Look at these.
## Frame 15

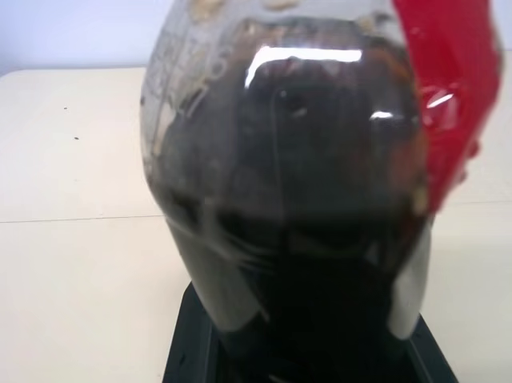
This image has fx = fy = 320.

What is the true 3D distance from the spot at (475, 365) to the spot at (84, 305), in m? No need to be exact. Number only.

0.16

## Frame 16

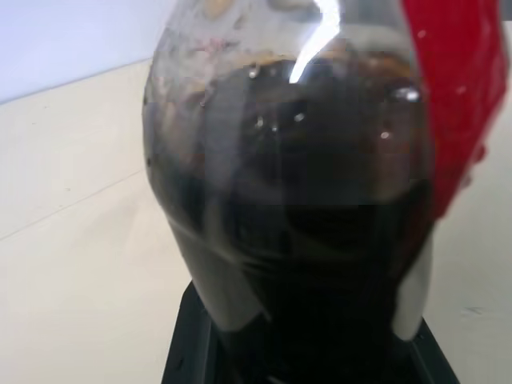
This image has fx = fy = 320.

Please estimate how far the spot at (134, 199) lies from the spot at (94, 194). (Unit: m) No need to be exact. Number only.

0.04

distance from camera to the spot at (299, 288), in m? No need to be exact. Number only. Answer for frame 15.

0.07

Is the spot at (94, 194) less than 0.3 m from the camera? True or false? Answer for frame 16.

true

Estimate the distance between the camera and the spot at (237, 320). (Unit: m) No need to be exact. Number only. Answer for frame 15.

0.07

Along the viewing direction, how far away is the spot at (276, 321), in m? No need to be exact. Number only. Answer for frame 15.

0.07

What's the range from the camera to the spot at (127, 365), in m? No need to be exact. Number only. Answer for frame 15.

0.12

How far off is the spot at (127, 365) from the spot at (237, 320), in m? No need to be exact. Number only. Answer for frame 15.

0.08

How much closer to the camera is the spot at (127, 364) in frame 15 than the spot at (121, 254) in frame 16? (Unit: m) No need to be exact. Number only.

0.06

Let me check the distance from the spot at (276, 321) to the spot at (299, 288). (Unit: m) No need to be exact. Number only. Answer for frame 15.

0.01

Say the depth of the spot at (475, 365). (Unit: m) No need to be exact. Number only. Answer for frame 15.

0.12

